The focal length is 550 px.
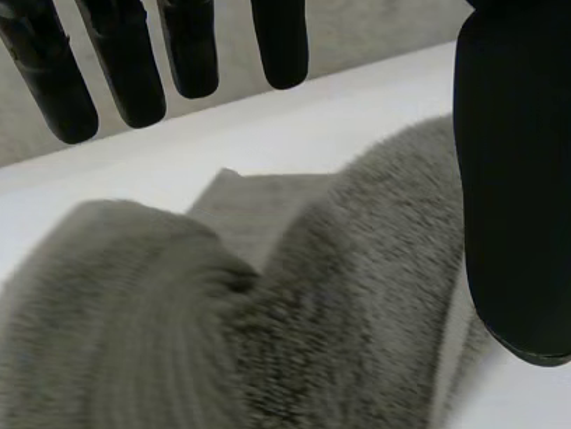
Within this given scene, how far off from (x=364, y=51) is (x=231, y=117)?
0.253m

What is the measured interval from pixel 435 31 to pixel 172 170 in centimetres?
51.3

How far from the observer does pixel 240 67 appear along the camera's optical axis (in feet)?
2.472

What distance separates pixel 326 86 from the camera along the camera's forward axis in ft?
2.370

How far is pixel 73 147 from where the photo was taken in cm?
69.0

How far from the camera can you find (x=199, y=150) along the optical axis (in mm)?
564

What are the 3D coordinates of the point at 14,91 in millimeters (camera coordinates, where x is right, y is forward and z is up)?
(-330, 671, 149)

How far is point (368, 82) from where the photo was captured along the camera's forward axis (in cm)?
70.7

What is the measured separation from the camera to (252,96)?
76.3 cm

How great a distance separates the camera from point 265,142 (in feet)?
1.820

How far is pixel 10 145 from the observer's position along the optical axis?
687mm

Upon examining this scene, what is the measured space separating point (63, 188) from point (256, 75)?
1.091ft

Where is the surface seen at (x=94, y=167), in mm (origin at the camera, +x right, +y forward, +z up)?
(-203, 584, 49)

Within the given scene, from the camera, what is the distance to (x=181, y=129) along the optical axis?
66.1cm

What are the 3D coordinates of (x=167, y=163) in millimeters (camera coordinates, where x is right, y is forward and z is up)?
(-118, 550, 51)
